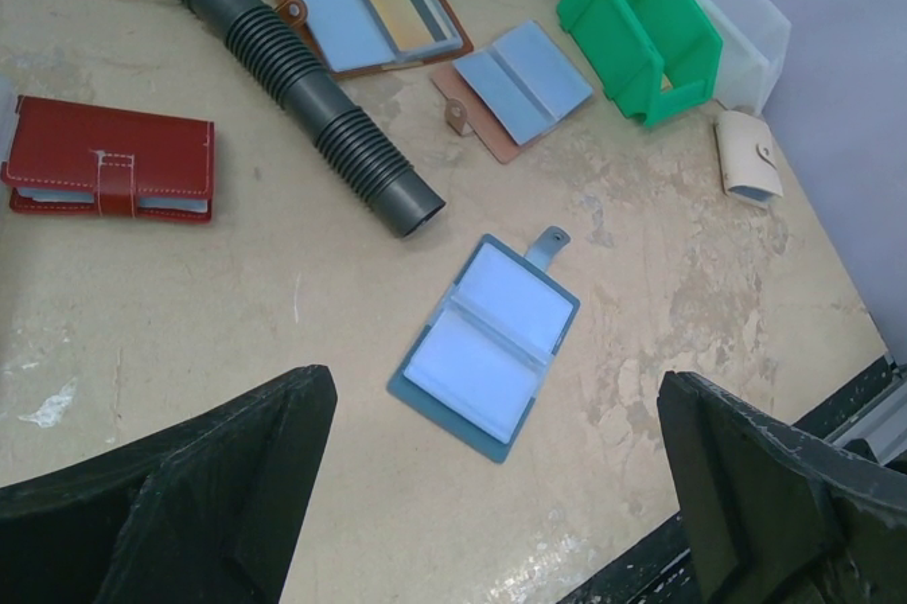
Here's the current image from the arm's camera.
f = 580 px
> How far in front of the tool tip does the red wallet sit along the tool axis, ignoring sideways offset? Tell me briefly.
That'd be 20.4 cm.
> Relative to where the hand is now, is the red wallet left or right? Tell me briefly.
Left, as far as I can tell.
